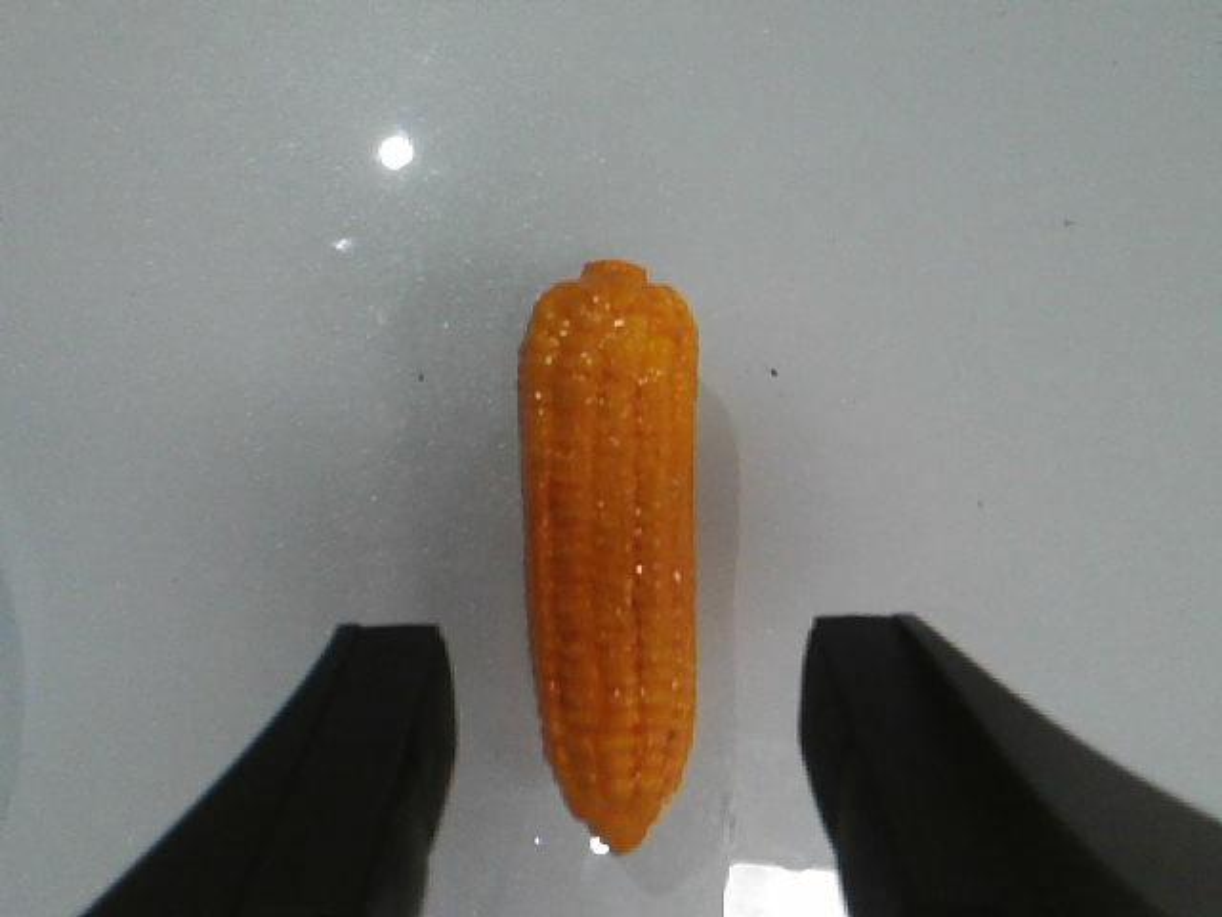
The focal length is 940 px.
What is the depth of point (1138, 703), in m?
0.244
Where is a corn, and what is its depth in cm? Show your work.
Position in the image: (608, 348)
Edge pixels: (608, 260), (608, 845)
Size in pixels = 845 - 260 = 585 px
Actual size ~ 13.9 cm
Distance = focal length * actual size / size in pixels = 940 * 13.9 / 585 = 22.3 cm
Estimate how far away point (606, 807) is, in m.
0.212
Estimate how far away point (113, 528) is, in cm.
26.1
